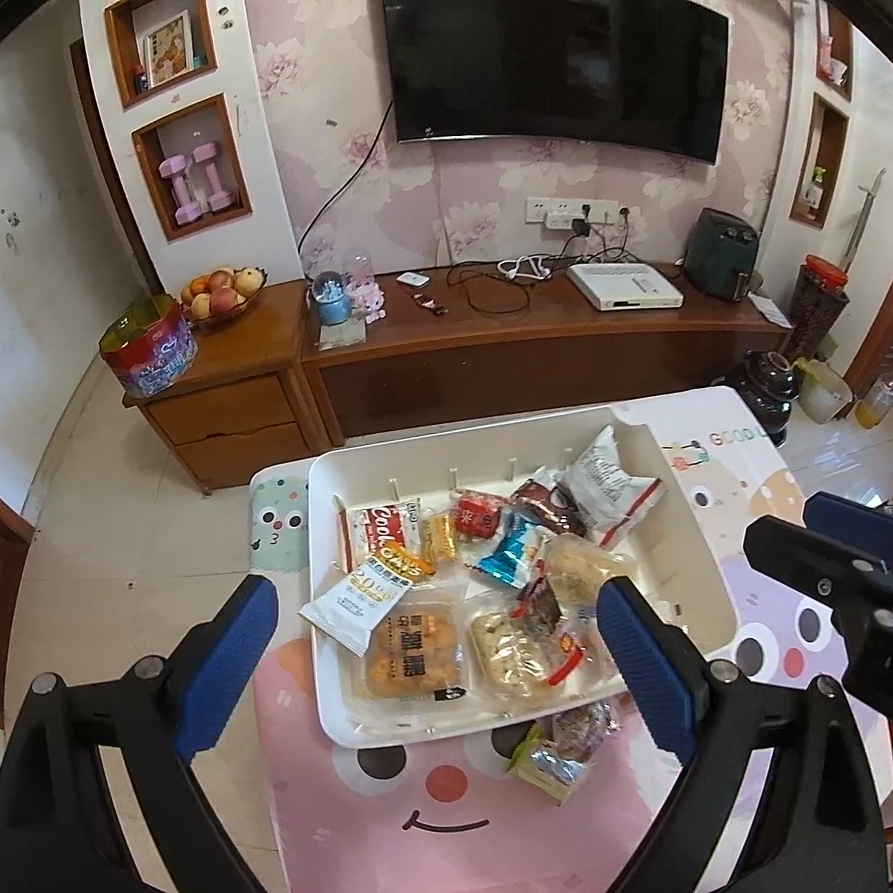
Prompt: Estimate the camera's range to the white tray at (325, 502). If something is missing from the image, reply 'can't see it'.
Response: 14.7 inches

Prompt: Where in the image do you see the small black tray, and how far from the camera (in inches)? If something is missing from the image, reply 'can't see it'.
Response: can't see it

Prompt: At which pixel can you see the fruit bowl, and how far away, in inches? If something is missing from the image, reply 'can't see it'.
Response: (222, 292), 36.5 inches

Prompt: Where in the image can you see the blue packet? If something is missing from the image, reply 'can't see it'.
Response: (514, 554)

Prompt: Locate a wooden TV cabinet and estimate the distance from the camera (inches). If something is missing from the image, reply 'can't see it'.
Response: (504, 344), 44.0 inches

